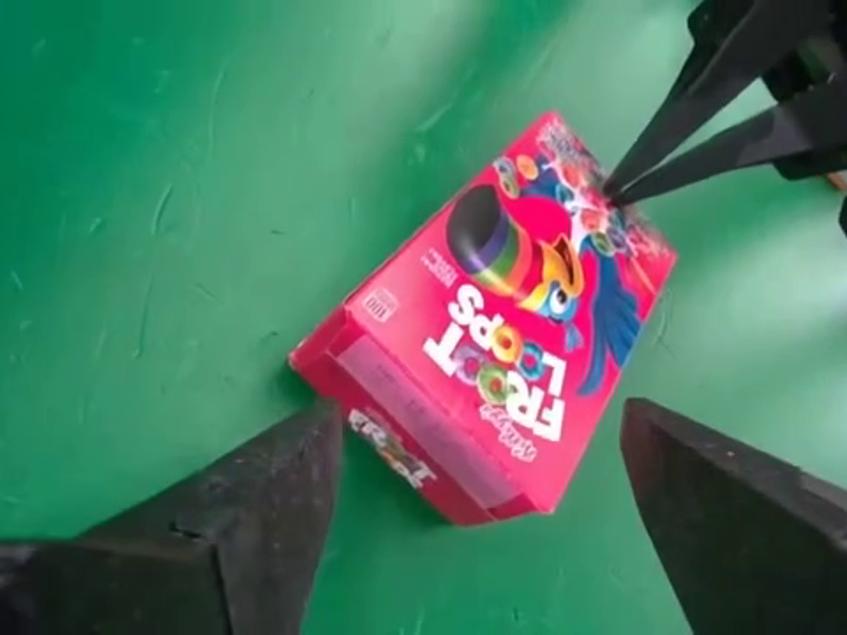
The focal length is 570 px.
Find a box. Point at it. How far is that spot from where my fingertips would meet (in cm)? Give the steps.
Where the fingertips would meet: at (485, 422), depth ≈ 11.0 cm
Box: at (468, 353), depth ≈ 13.5 cm
Ahead = object depth - fingertip depth = 13.5 - 11.0 = 2.5 cm
Right of the fingertips ≈ -0.2 cm
Down from the fingertips ≈ -1.2 cm
Distance = sqrt(ahead^2 + right^2 + down^2) = sqrt(2.5^2 + (-0.2)^2 + (-1.2)^2) = 2.8 cm
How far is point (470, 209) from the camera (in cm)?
15.2
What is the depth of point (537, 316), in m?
0.151
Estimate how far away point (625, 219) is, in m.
0.193
